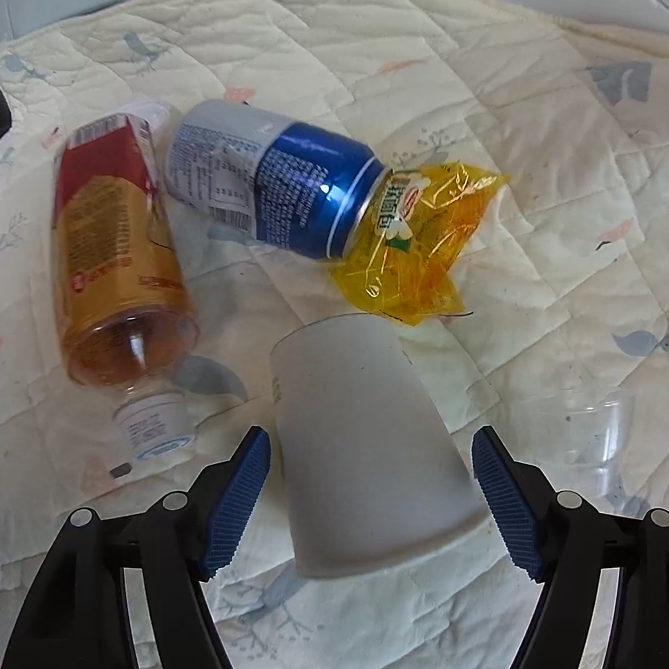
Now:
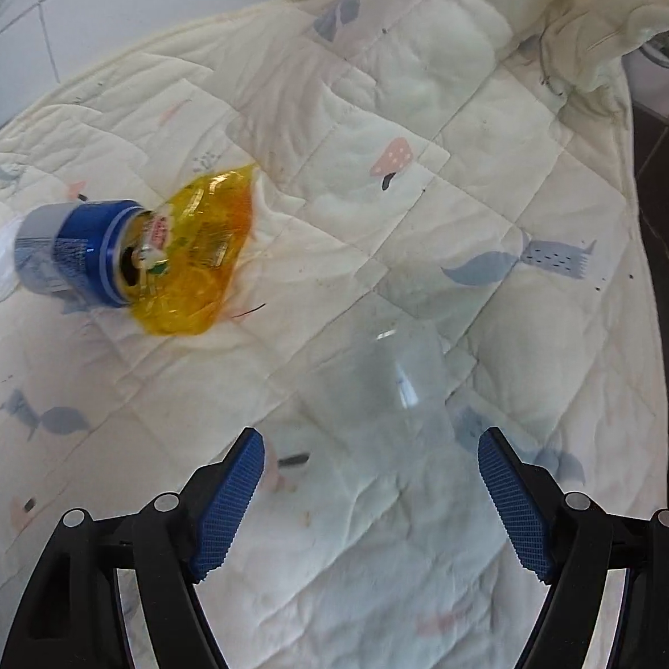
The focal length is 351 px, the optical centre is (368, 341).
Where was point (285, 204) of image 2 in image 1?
[517, 225]
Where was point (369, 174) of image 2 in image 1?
[598, 236]
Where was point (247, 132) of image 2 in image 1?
[499, 136]
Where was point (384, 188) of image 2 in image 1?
[596, 249]
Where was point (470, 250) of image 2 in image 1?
[632, 324]
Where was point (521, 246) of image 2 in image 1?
[663, 333]
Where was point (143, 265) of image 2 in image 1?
[383, 233]
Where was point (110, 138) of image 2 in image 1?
[306, 56]
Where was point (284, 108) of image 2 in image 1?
[555, 141]
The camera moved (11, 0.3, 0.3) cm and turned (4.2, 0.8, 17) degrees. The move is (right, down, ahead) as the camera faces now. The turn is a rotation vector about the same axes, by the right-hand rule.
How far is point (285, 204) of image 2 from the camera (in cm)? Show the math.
Match in image 1: (517, 225)
Lens distortion: too large to triangulate
Depth ~ 18.9 cm
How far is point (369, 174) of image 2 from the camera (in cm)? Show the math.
Match in image 1: (598, 236)
Lens distortion: too large to triangulate
Depth ~ 17.5 cm
